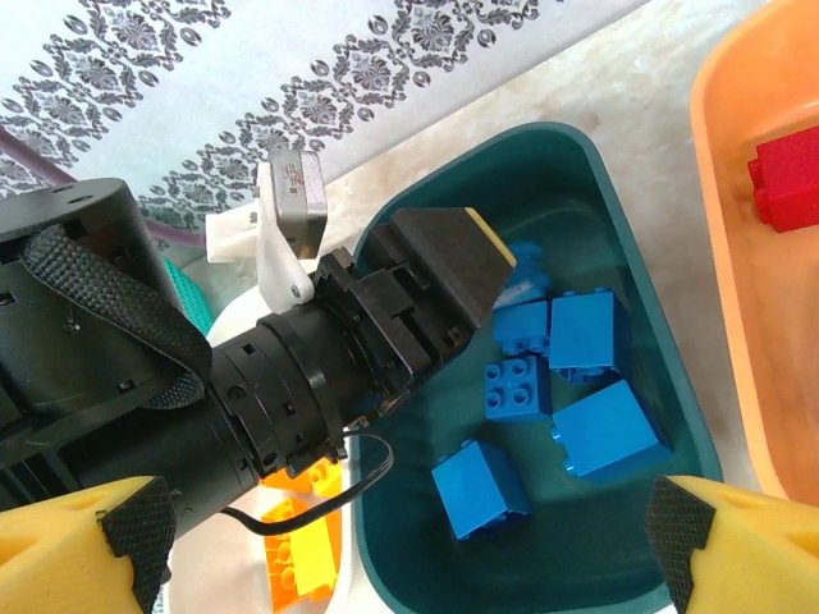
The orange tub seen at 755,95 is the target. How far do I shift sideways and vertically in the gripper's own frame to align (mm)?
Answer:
It's 171mm right and 62mm up in the gripper's frame.
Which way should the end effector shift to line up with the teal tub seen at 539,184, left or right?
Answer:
The answer is right.
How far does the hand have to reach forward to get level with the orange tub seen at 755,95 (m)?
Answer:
0.198m ahead.
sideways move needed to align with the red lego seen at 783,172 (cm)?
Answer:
Estimate: 16.6cm right.
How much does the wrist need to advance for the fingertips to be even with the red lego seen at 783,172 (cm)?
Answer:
15.7cm.
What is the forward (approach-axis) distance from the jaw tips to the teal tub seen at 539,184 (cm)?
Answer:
Estimated 24.8cm.
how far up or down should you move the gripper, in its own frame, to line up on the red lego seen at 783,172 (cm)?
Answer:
The up/down offset of the red lego seen at 783,172 from the tool axis, in the gripper's frame, is 3.2cm up.
